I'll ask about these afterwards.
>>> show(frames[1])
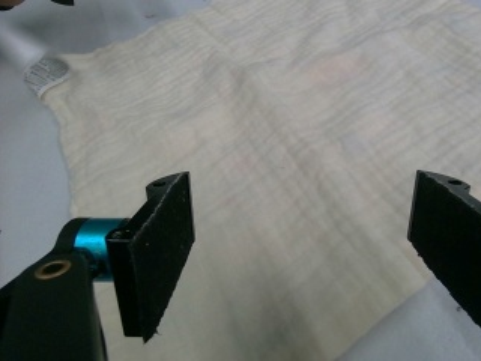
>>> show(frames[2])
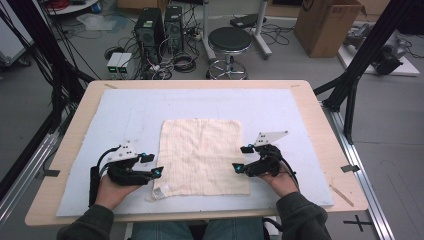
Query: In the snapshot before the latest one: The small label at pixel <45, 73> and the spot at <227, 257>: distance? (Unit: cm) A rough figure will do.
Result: about 25 cm
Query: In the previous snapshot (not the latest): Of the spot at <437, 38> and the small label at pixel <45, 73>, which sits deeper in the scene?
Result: the small label at pixel <45, 73>
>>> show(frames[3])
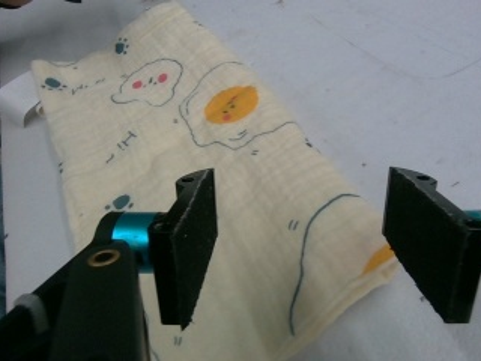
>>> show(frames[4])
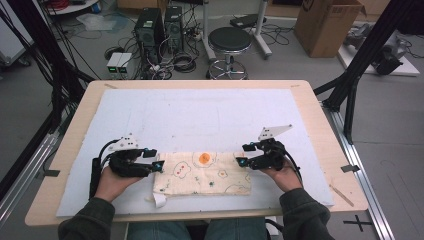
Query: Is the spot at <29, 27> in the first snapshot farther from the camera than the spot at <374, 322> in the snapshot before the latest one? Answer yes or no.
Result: yes
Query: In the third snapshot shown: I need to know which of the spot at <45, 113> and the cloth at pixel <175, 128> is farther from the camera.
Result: the spot at <45, 113>
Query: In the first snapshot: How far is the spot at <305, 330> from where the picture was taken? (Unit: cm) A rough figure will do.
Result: about 12 cm
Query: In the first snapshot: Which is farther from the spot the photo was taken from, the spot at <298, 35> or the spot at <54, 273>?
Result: the spot at <298, 35>
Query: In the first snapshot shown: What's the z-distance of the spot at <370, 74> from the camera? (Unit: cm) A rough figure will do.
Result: about 20 cm
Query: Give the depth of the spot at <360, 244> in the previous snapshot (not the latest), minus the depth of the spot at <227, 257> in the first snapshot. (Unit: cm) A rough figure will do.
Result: -2 cm
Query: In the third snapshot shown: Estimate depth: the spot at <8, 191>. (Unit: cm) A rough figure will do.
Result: about 23 cm
